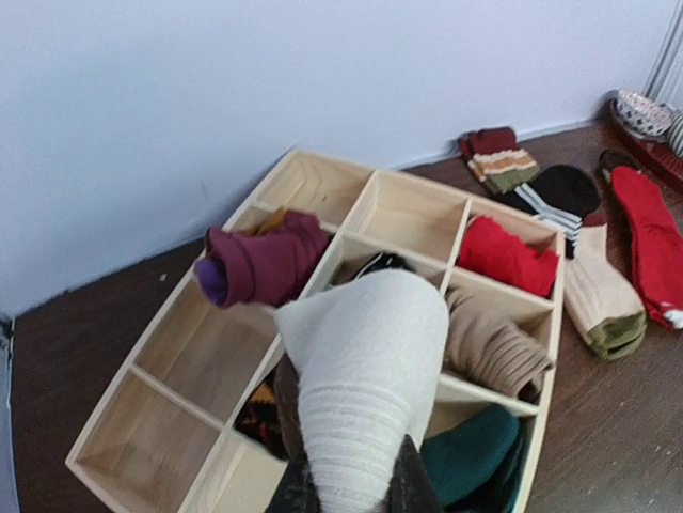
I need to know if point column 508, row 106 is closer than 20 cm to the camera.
no
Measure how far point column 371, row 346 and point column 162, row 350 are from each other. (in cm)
21.9 cm
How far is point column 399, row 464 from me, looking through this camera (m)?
0.074 m
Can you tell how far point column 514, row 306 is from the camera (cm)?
24.1 cm
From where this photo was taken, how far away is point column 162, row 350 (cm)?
24.1 cm
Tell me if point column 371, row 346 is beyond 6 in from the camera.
no
